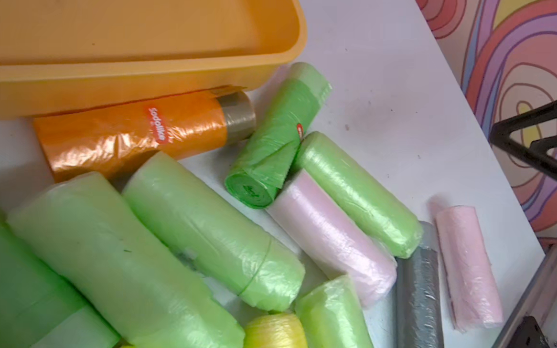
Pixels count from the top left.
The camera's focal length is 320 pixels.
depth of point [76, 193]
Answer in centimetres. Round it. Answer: Close to 19 centimetres.
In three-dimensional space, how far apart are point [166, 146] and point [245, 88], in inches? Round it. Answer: Around 4 inches.
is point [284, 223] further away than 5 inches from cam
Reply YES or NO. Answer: YES
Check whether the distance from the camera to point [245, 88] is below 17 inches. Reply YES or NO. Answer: YES
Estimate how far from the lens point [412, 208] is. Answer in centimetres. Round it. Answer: It's roughly 39 centimetres from the lens.
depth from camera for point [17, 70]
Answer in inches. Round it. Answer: Depth: 7 inches.
